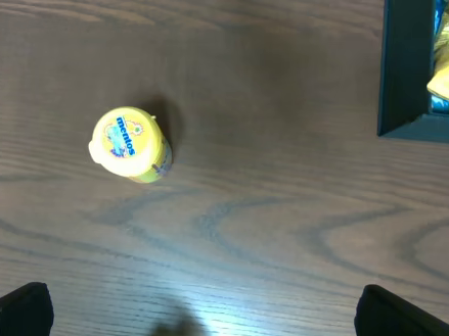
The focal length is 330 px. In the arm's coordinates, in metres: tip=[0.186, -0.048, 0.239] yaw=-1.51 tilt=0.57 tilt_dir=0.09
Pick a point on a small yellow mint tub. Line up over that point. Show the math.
Small yellow mint tub: at (129, 144)
Spot straight below the gripper: (204, 244)
Error right in the image ≈ -0.059 m
Error up in the image ≈ 0.083 m
Image right, in the arm's axes = (cos(yaw), sin(yaw)) = (cos(-1.51), sin(-1.51)) = (0.061, -0.998)
Image up, in the arm's axes = (-sin(yaw), cos(yaw)) = (0.998, 0.061)
Move = error right × image right + error up × image up = -0.059 × (0.061, -0.998) + 0.083 × (0.998, 0.061) = (0.079, 0.064) m
Target = tip + move = (0.186, -0.048) + (0.079, 0.064) = (0.265, 0.016) m
Distance to move = √(0.079² + 0.064²) = 0.102 m
Lined up already (within 0.02 m)? 0.102 ≥ 0.02, so no
